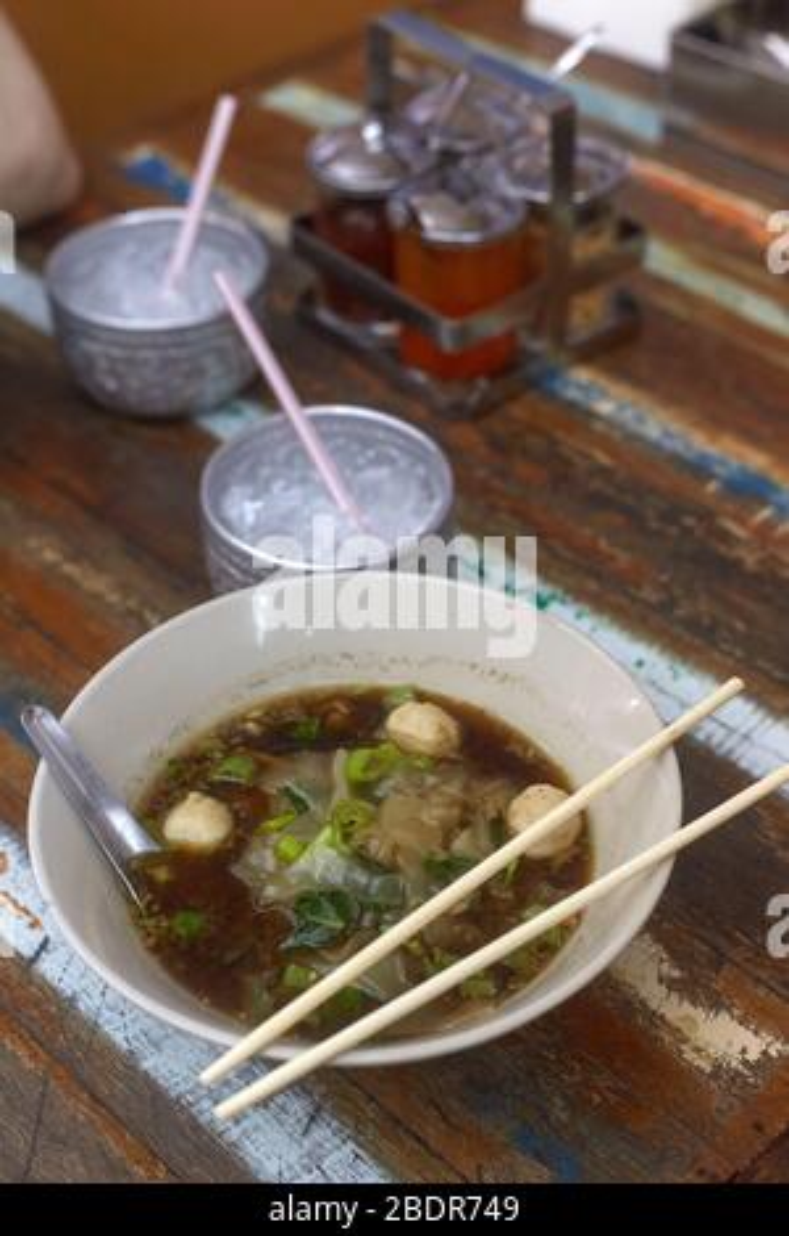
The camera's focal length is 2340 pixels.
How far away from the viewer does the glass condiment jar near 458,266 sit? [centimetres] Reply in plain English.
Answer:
That's 91.7cm.
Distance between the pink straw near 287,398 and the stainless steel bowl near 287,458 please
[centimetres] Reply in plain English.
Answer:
3.6cm or so.
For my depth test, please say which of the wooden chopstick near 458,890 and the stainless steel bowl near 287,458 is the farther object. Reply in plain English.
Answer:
The stainless steel bowl is further.
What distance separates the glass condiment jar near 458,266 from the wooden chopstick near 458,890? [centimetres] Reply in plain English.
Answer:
Somewhere around 33.6cm.
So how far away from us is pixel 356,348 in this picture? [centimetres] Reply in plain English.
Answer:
Close to 98.1cm.
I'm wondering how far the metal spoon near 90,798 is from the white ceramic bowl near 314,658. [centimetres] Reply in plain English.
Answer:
The distance is about 9.8cm.
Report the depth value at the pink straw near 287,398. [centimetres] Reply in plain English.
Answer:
I'd say 83.7cm.
